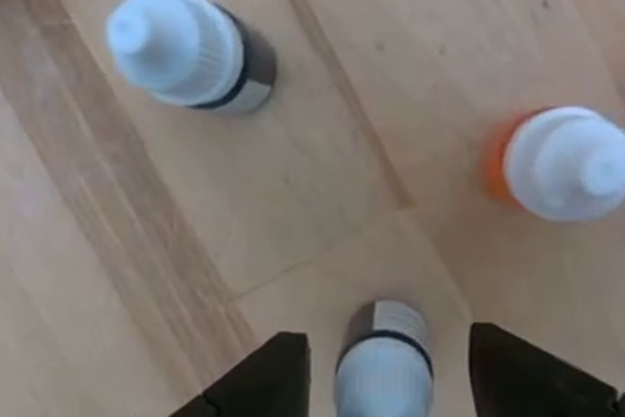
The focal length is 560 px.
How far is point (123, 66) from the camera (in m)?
0.078
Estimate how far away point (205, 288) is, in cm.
13.2
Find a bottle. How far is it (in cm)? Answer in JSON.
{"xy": [190, 56], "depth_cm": 8.0}
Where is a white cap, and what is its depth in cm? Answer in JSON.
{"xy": [569, 162], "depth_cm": 7.6}
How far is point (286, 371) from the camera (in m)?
0.081
